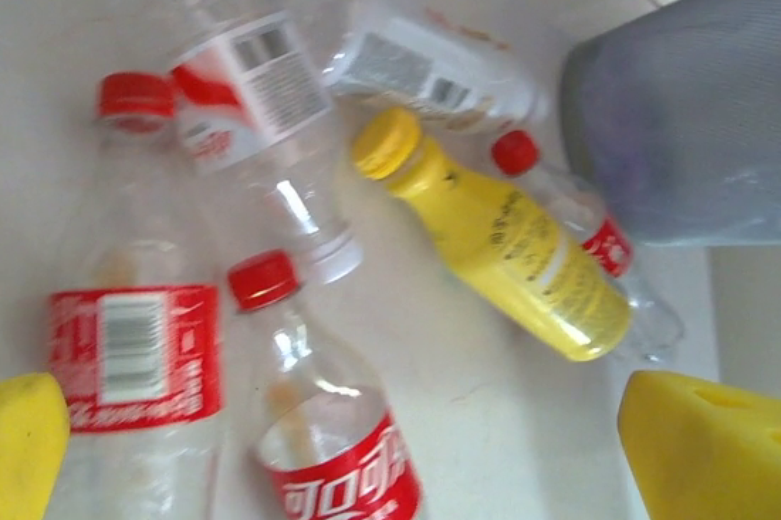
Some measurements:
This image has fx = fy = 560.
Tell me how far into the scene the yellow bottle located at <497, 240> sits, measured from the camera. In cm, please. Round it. 32 cm.
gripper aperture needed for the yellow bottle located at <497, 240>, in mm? 62 mm.
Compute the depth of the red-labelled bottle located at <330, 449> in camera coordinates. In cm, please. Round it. 23 cm.
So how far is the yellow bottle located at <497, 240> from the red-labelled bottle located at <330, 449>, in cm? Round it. 15 cm.
